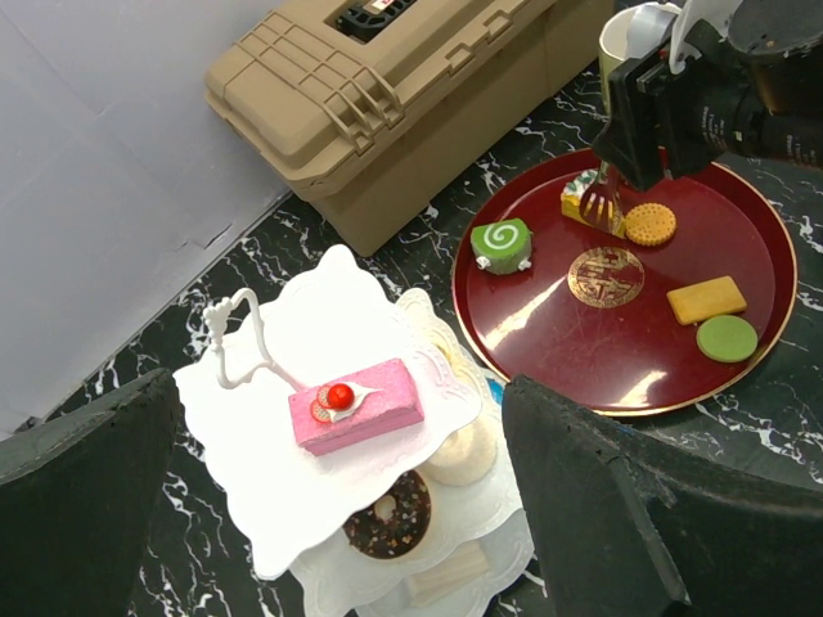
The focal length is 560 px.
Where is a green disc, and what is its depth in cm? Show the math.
Location: (727, 334)
Endpoints: (727, 315), (727, 363)
Size in the image = 363 − 315 = 48 px
True size ≈ 4.3 cm
Depth = focal length × true size / size in the image = 560 × 4.3 / 48 = 50.2 cm
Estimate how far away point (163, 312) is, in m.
0.779
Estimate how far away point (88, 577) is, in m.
0.097
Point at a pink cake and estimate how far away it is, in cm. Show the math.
Location: (363, 405)
Endpoints: (294, 428), (414, 387)
Size in the image = √((414 − 294)² + (428 − 387)²) = 127 px
True size ≈ 6.6 cm
Depth = focal length × true size / size in the image = 560 × 6.6 / 127 = 29.1 cm
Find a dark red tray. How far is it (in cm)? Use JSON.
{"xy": [605, 347], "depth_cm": 52.6}
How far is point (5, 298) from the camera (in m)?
0.673
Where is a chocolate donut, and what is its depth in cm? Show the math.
Location: (386, 527)
Endpoints: (358, 551), (429, 495)
Size in the image = √((429 − 358)² + (551 − 495)²) = 90 px
True size ≈ 6.1 cm
Depth = focal length × true size / size in the image = 560 × 6.1 / 90 = 38.0 cm
